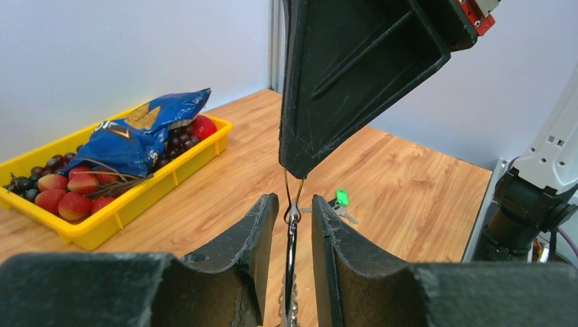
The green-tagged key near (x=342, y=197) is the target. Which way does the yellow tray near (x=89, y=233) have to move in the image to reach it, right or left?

Right.

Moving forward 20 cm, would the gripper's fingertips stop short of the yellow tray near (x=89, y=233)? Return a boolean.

False

